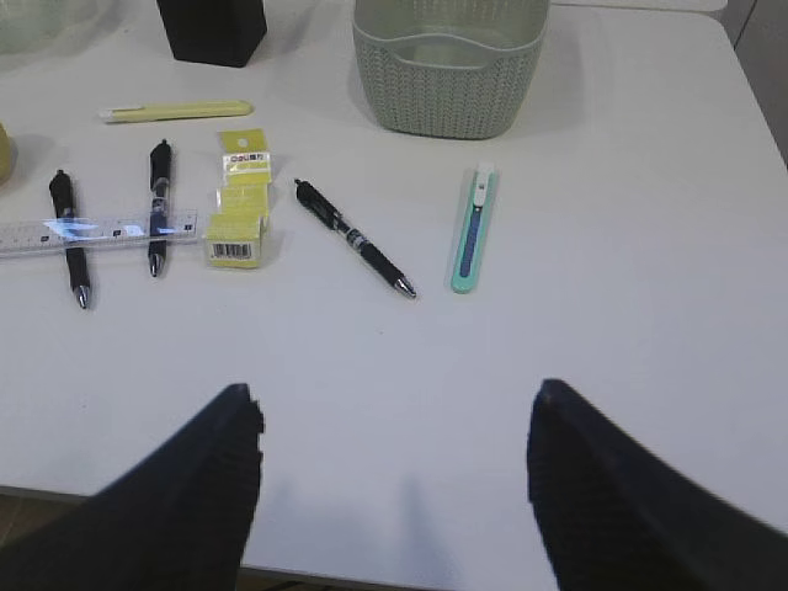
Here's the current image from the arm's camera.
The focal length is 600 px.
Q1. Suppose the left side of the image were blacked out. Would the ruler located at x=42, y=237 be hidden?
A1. yes

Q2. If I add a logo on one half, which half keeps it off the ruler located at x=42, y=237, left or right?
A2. right

